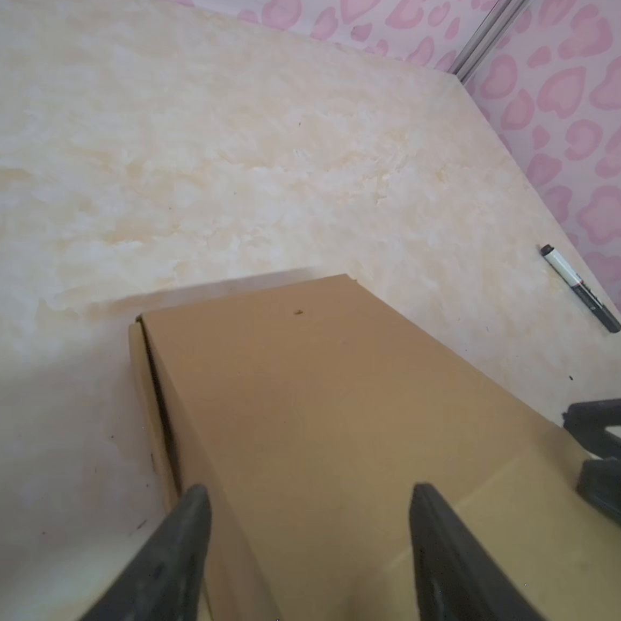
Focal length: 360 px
(1) How far does the hand have to reach forward to get level with the box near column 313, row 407?
(A) 5.7 cm
(B) 9.5 cm
Solution: (A) 5.7 cm
(2) I need to line up with the box. How far sideways in cm?
Solution: 0.3 cm to the right
